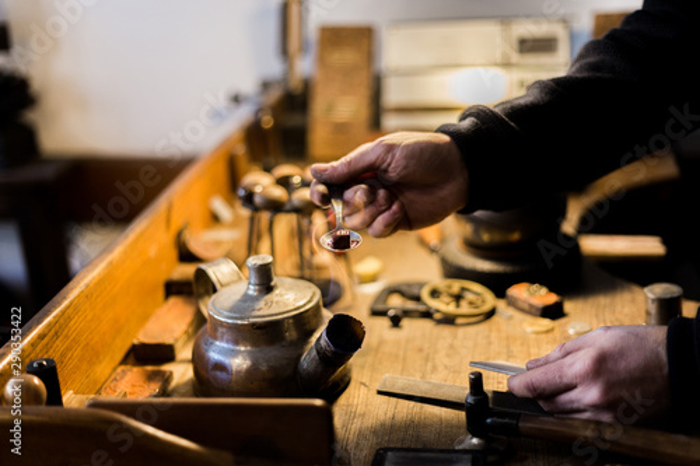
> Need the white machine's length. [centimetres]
33.7 cm, roughly.
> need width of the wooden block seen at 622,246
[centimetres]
About 3.4 cm across.
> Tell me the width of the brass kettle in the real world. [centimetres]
About 15.6 cm across.
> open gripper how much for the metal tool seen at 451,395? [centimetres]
My estimate is 2.2 cm.
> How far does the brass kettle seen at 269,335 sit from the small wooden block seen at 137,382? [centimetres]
Around 16.6 cm.
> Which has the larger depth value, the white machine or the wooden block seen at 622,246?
The more distant is the white machine.
